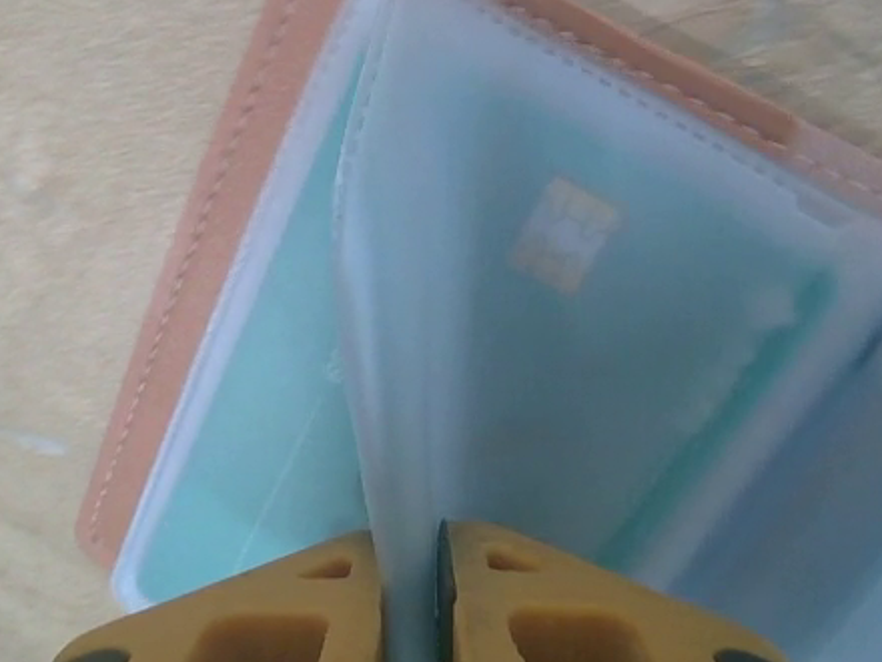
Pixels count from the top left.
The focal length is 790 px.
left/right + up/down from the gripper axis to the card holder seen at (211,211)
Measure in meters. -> Move 0.029 m to the left and 0.032 m up.
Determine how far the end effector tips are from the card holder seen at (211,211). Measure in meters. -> 0.053 m, roughly.
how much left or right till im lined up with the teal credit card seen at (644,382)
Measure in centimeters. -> Maybe 2.4 cm to the right.
